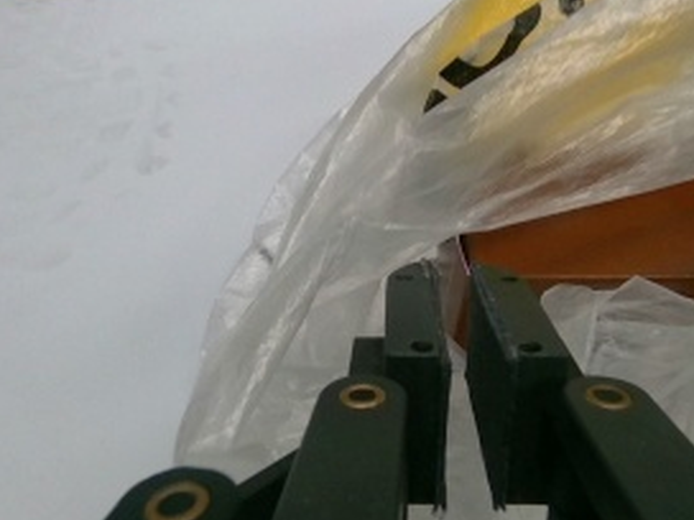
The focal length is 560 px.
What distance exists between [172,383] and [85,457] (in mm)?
29

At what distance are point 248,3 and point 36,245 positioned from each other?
18.8 centimetres

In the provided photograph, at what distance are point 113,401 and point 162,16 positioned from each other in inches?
9.01

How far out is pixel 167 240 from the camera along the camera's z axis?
0.678ft

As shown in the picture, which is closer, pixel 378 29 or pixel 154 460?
pixel 154 460

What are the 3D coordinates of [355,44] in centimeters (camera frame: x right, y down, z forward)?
(0.5, -11.1, 29.0)

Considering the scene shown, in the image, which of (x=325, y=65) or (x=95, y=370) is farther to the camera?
(x=325, y=65)

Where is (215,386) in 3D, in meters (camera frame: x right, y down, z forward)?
(-0.039, 0.038, 0.167)

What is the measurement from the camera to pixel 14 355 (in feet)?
0.58

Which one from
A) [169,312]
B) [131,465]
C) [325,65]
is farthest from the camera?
[325,65]

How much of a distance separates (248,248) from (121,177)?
2.75 inches

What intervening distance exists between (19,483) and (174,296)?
0.221 feet

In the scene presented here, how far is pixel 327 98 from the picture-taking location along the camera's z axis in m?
0.26

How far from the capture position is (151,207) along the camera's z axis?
0.715 ft

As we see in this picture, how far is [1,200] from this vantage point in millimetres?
223

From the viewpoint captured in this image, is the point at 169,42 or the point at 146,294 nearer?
the point at 146,294

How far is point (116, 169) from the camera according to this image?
233mm

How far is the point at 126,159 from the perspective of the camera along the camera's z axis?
23.7 centimetres

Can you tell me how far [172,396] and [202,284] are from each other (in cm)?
4.2

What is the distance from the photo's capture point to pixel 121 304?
7.43 inches

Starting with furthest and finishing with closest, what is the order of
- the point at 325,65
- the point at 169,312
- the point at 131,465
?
the point at 325,65 > the point at 169,312 > the point at 131,465

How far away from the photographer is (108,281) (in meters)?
0.20

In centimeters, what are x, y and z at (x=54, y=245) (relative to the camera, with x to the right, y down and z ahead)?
(-10.4, -0.5, 20.7)
